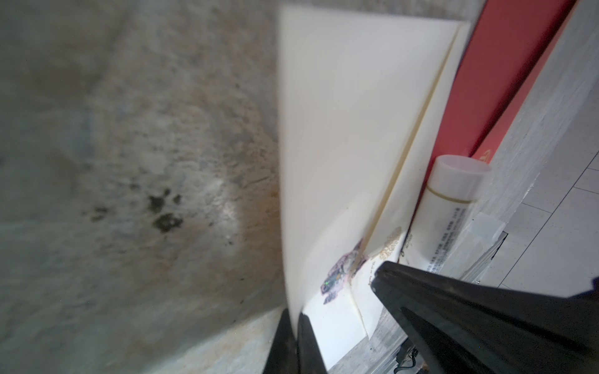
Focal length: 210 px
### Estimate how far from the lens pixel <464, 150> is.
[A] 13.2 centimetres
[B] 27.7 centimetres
A

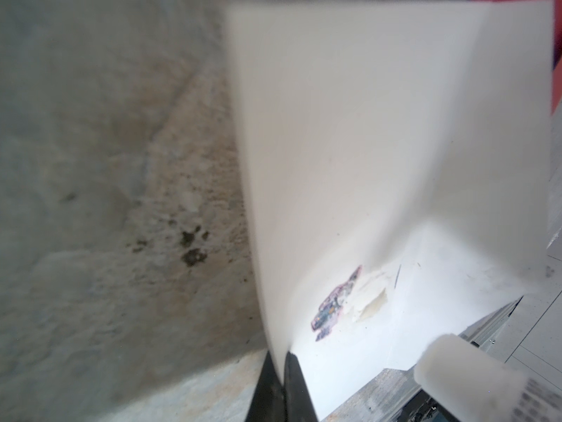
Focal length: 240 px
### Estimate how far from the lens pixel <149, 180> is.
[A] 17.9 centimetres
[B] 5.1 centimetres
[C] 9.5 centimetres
B

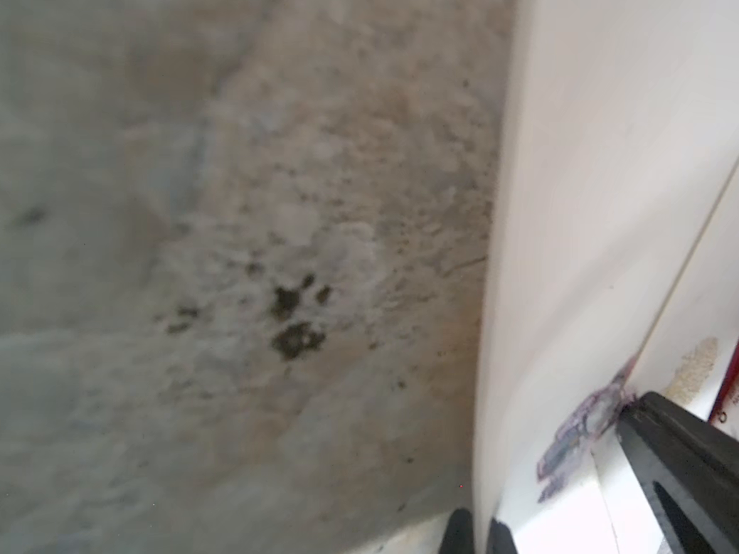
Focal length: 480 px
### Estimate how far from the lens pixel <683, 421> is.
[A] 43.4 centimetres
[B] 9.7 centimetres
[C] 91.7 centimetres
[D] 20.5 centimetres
B

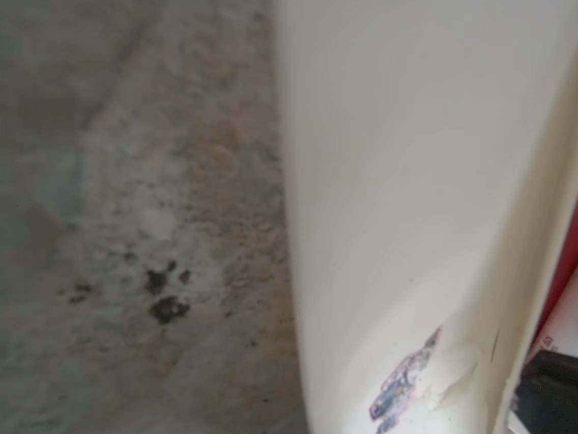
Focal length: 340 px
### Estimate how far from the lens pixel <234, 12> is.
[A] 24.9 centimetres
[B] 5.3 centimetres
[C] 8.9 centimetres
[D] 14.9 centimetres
B

